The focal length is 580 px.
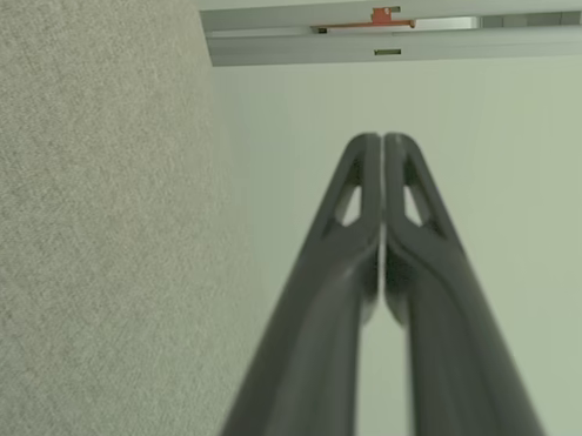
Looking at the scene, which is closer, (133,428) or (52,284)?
(52,284)

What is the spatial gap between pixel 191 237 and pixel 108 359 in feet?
0.353

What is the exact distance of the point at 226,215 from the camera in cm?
44.6

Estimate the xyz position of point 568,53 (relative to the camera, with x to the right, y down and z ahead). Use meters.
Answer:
(0.356, -0.208, 0.677)

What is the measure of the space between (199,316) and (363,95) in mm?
464

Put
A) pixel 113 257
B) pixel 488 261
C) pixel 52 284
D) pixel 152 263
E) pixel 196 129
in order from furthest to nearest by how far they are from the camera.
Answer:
pixel 488 261 → pixel 196 129 → pixel 152 263 → pixel 113 257 → pixel 52 284

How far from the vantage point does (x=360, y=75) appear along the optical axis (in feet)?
2.448

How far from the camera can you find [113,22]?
281mm

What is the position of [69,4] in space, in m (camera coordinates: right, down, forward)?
(-0.094, -0.091, 0.245)

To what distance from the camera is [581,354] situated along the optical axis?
1037 millimetres

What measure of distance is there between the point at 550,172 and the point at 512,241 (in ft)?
0.468

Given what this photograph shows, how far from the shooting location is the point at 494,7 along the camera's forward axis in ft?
2.176

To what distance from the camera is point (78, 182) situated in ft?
0.846

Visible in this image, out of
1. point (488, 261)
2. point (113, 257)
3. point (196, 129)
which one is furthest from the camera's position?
point (488, 261)

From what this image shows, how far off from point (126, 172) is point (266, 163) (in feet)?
1.887

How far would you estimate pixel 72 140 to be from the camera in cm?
25.3

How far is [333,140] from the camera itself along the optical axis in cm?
81.6

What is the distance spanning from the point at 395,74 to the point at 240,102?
0.729ft

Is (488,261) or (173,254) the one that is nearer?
(173,254)

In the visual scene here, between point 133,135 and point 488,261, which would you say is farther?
point 488,261

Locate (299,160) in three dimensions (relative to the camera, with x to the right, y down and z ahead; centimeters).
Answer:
(1.3, -8.6, 85.1)

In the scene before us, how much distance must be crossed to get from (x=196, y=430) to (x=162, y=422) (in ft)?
0.180

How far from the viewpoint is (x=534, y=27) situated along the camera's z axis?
673 millimetres
